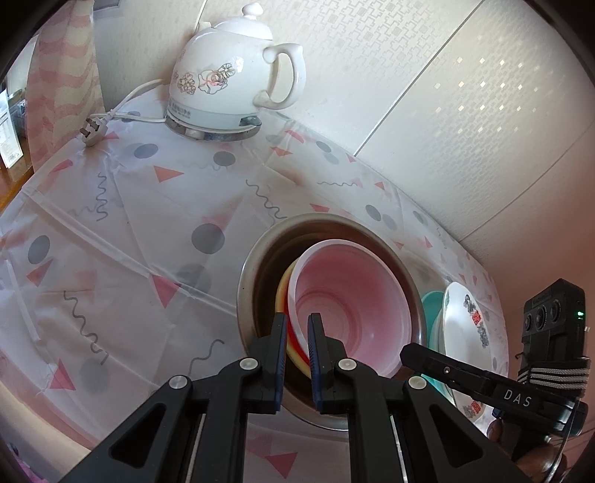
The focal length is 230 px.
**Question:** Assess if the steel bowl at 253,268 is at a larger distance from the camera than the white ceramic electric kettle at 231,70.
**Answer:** No.

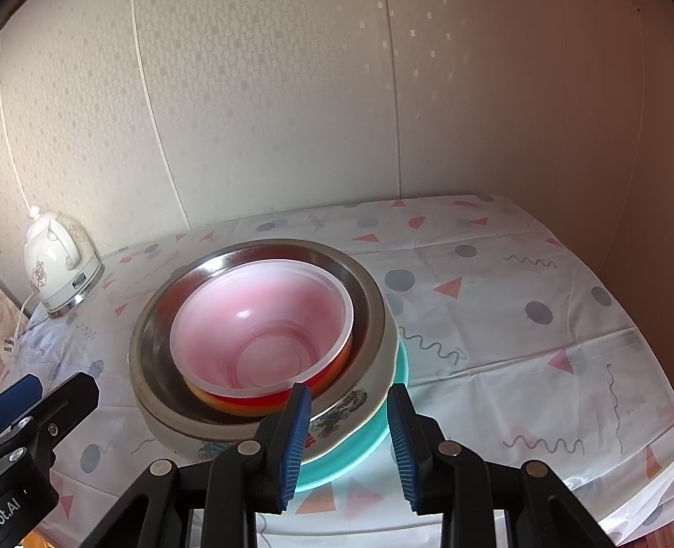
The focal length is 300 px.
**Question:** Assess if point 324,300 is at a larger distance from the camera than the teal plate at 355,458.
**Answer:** Yes.

